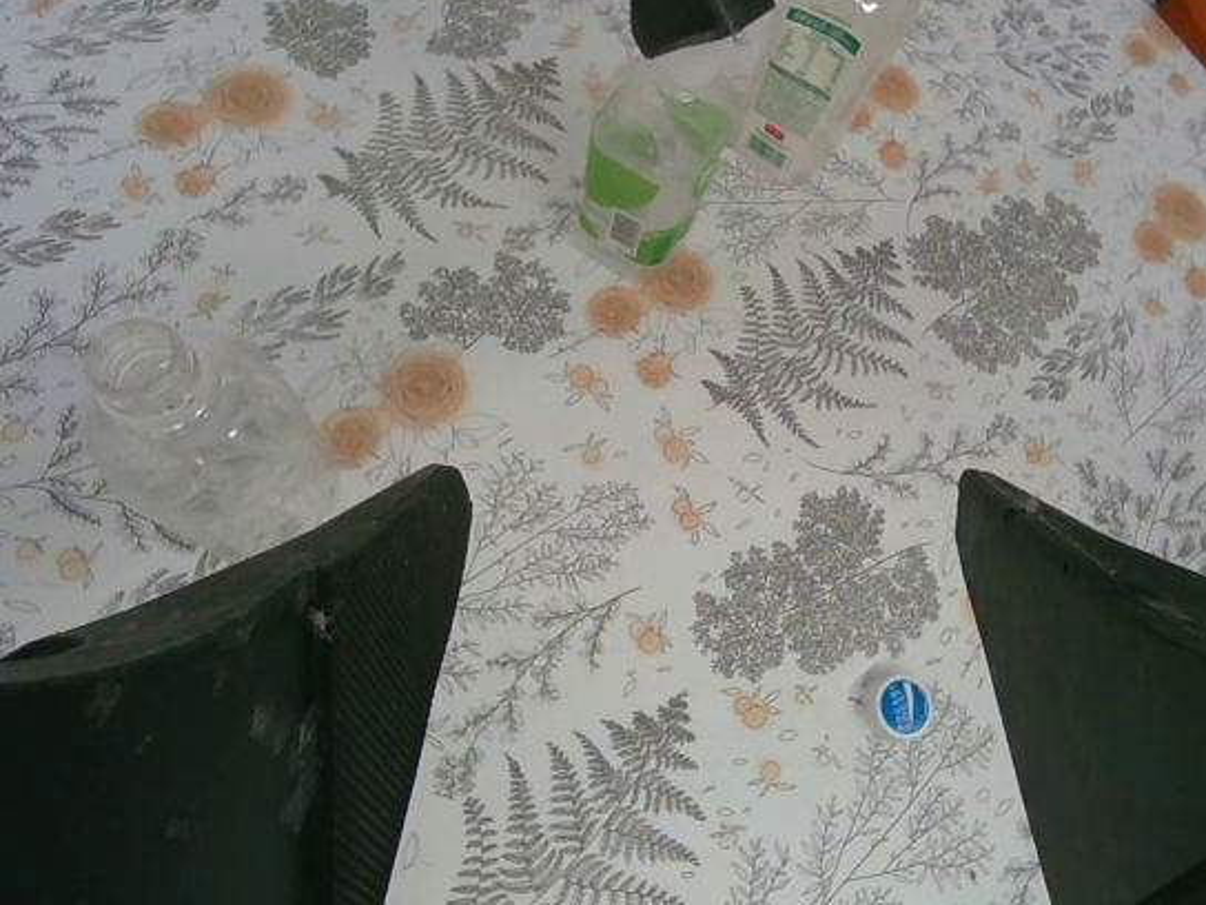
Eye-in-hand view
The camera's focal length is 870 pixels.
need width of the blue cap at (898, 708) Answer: 2.7 centimeters
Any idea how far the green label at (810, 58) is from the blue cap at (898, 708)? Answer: 32.0 centimeters
